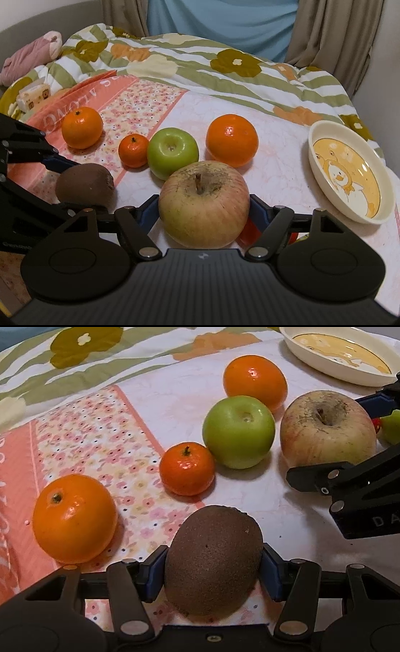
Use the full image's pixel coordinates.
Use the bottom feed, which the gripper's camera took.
Q: closest to cam between the cloth at (309, 527) and the kiwi at (213, 563)?
A: The kiwi.
Q: Is the bowl at (334, 362) farther from the camera than the spot at pixel (325, 567), or is it the other way around?
A: The bowl at (334, 362).
Q: From where this photo was taken, how far away is the spot at pixel (65, 484)?
A: About 0.154 m.
Q: Work out how far the spot at pixel (294, 492) is from the camera's viewpoint.
A: About 0.195 m.
